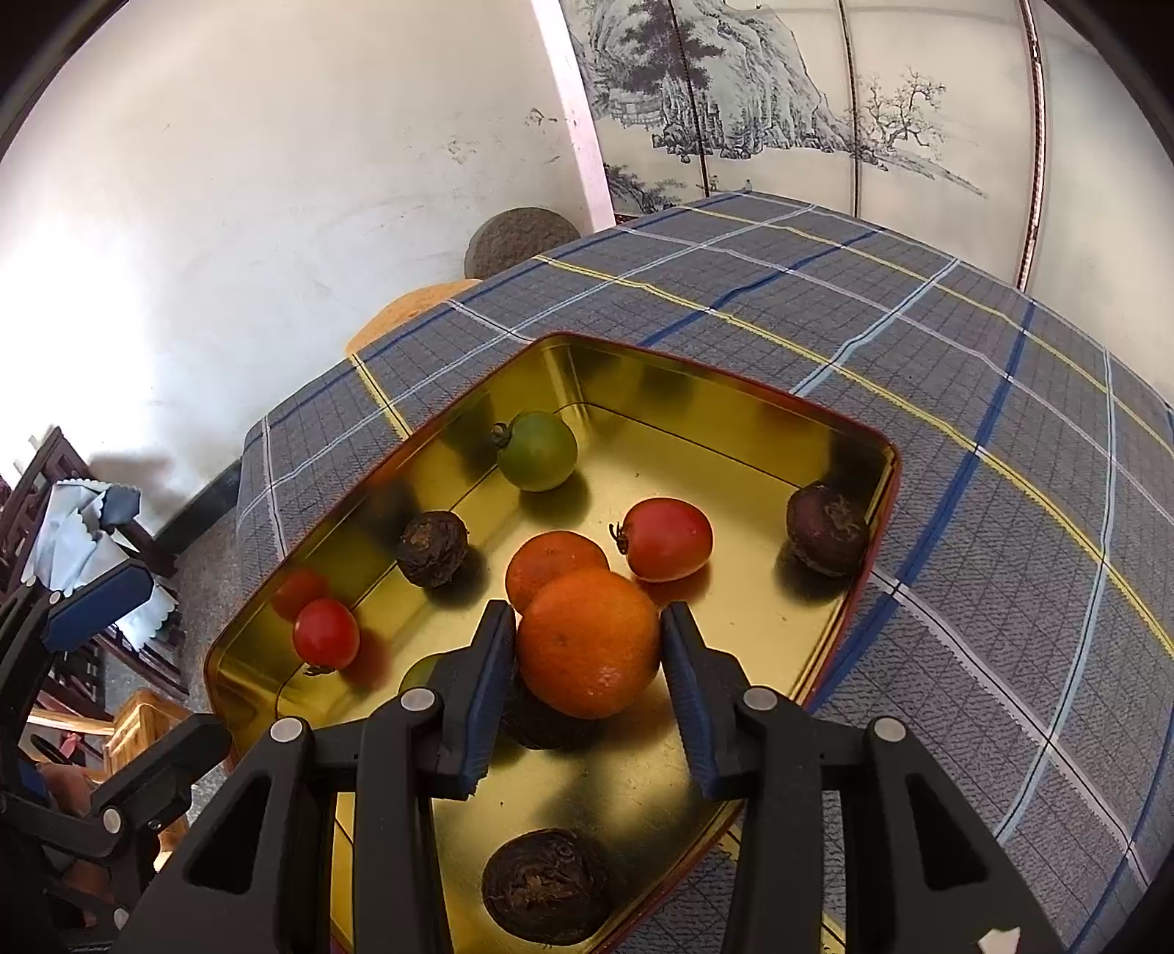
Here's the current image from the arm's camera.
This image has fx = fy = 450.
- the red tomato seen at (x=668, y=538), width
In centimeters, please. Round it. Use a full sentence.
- The real-world width of the red tomato seen at (x=668, y=538) is close to 3 centimeters.
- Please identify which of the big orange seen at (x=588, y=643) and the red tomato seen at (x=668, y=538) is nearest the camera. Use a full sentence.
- Looking at the big orange seen at (x=588, y=643) and the red tomato seen at (x=668, y=538), the camera sits closer to the big orange.
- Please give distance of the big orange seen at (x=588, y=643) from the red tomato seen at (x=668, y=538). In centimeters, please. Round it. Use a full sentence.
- The big orange seen at (x=588, y=643) and the red tomato seen at (x=668, y=538) are 6 centimeters apart.
